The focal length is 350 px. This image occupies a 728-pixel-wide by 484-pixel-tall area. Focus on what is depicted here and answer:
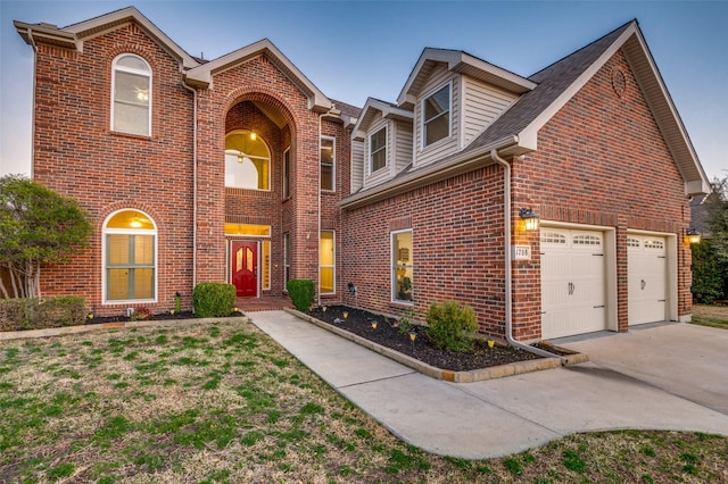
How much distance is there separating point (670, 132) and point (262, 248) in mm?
12240

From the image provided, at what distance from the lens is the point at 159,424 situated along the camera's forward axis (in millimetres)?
3326

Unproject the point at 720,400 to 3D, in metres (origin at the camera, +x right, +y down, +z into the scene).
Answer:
(4.25, 1.89, 4.12)

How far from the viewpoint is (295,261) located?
10.6 metres

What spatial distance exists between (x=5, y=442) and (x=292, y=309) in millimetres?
6878

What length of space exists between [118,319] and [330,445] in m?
7.41

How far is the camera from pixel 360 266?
10.6 meters

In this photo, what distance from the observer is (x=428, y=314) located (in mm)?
5918

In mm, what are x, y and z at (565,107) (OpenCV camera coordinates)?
(3960, -2644, 6770)

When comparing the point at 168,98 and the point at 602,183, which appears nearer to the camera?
the point at 602,183

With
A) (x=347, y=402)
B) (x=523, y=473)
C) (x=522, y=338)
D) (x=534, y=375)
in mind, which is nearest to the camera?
(x=523, y=473)

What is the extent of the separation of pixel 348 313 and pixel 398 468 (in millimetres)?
7125

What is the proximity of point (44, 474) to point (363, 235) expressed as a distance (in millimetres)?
8514

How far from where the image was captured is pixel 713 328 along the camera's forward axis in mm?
8125

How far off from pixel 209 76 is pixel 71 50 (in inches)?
119

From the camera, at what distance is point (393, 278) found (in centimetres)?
902

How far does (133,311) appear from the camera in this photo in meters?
8.26

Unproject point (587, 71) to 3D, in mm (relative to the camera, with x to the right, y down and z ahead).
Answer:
(4349, -3331, 6715)

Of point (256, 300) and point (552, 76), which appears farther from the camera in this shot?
point (256, 300)

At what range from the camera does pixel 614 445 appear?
302 centimetres

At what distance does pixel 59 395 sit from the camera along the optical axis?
3.92m

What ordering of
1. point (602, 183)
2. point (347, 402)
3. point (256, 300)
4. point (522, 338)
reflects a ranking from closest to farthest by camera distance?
point (347, 402) < point (522, 338) < point (602, 183) < point (256, 300)
